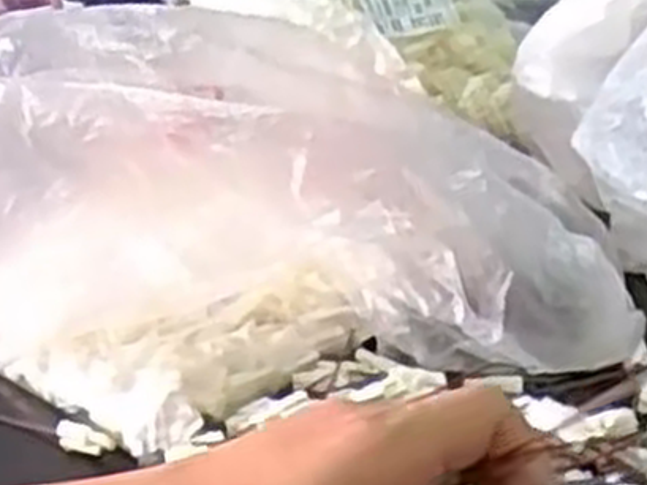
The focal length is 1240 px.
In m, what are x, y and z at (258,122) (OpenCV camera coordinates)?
(-0.028, -0.052, 0.533)

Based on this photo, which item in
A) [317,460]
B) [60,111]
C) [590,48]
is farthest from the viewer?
[590,48]

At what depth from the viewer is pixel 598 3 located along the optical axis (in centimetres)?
69.5

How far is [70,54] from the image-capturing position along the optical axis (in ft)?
1.899

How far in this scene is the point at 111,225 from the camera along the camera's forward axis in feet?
1.814

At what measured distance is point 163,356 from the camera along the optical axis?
21.91 inches

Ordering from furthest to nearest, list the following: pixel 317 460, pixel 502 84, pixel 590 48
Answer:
1. pixel 502 84
2. pixel 590 48
3. pixel 317 460

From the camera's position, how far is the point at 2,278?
556mm

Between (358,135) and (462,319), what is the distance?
0.094 m

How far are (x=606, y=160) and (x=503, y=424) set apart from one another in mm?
280

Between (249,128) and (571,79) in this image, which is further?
(571,79)

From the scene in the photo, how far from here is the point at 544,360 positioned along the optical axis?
1.860 ft

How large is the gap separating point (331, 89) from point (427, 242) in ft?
0.408

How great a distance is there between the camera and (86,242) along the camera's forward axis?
0.555 m

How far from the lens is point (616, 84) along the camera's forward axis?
62.4cm

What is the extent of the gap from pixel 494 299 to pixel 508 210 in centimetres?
4.0

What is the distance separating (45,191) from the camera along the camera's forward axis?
54.7 cm

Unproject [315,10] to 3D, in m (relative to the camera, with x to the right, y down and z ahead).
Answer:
(-0.005, -0.144, 0.762)

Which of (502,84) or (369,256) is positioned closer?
(369,256)

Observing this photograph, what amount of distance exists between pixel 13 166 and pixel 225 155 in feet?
0.324

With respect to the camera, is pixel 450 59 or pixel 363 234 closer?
pixel 363 234

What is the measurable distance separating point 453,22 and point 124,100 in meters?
0.377

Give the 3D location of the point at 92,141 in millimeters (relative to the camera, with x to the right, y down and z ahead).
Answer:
(-100, -44, 533)
